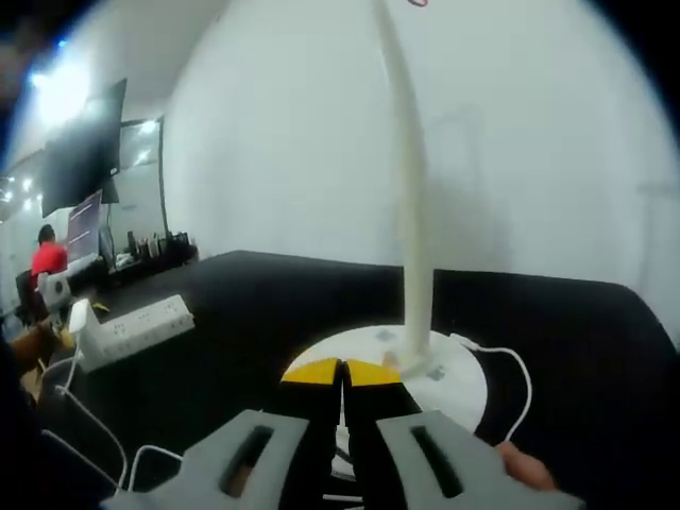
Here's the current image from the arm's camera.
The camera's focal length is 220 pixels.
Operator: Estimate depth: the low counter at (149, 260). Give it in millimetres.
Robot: 979 millimetres
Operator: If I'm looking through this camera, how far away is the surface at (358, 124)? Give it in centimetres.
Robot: 39.3 centimetres
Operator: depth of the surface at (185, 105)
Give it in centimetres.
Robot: 100.7 centimetres
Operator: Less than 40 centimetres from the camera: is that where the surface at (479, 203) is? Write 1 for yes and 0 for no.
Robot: 1
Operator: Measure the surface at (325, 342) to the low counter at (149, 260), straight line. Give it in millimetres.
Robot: 1393 millimetres
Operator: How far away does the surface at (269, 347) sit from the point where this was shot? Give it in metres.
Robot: 0.208 metres
